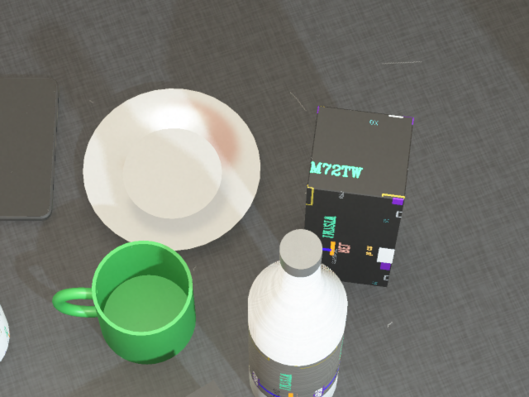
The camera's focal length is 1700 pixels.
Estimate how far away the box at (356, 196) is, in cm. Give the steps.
Actual size ≈ 7.5 cm
Opposite edges: (307, 190), (403, 202)
Size in pixels = sqrt((403 - 307)^2 + (202 - 190)^2) = 97 px
Depth = focal length * actual size / size in pixels = 1700 * 7.5 / 97 = 131.4 cm
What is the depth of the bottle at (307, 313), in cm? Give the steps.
Actual size ≈ 7.4 cm
Opposite edges: (248, 313), (346, 313)
Size in pixels = 346 - 248 = 98 px
Depth = focal length * actual size / size in pixels = 1700 * 7.4 / 98 = 128.4 cm
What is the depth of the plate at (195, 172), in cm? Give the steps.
Actual size ≈ 15.8 cm
Opposite edges: (86, 152), (257, 184)
Size in pixels = sqrt((257 - 86)^2 + (184 - 152)^2) = 174 px
Depth = focal length * actual size / size in pixels = 1700 * 15.8 / 174 = 154.4 cm
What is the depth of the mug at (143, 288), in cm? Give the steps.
Actual size ≈ 10.1 cm
Opposite edges: (105, 340), (172, 250)
Size in pixels = sqrt((172 - 105)^2 + (340 - 250)^2) = 112 px
Depth = focal length * actual size / size in pixels = 1700 * 10.1 / 112 = 153.3 cm
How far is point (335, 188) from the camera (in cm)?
132.2
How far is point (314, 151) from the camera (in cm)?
133.4
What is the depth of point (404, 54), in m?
1.591
